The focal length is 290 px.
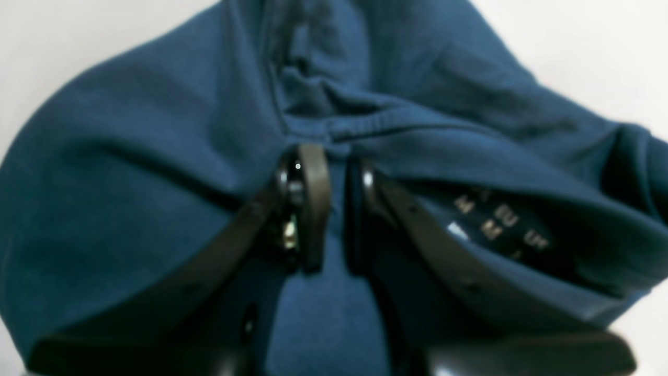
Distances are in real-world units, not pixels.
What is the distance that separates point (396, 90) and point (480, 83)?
3.2cm

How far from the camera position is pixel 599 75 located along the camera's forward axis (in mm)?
127

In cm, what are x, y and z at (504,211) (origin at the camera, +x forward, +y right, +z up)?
(10.8, 6.5, -0.9)

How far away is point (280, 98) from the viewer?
114 mm

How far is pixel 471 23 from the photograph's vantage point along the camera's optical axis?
0.113 m

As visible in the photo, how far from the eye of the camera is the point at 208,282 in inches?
2.30

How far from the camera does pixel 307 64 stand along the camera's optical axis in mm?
113

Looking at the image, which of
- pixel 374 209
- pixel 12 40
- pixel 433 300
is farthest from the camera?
pixel 12 40

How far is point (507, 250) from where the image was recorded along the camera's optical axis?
0.109m

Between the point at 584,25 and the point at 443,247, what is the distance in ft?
0.452

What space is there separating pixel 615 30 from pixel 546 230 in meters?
0.102

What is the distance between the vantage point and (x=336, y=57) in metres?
0.115

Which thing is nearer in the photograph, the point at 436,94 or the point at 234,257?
the point at 234,257

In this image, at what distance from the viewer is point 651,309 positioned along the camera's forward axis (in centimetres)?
12.3

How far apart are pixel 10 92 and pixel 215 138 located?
0.311ft

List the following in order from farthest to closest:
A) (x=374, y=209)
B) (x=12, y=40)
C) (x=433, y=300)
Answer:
(x=12, y=40), (x=374, y=209), (x=433, y=300)

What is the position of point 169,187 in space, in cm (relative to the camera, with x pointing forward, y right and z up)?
(11.0, -6.3, 0.0)

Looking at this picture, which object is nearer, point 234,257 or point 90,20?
point 234,257

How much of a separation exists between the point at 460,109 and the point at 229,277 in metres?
0.103

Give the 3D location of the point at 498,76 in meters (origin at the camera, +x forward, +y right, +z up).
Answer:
(0.109, 0.063, 0.042)

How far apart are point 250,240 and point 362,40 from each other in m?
0.092

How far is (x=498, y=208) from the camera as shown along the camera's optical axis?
0.109 m
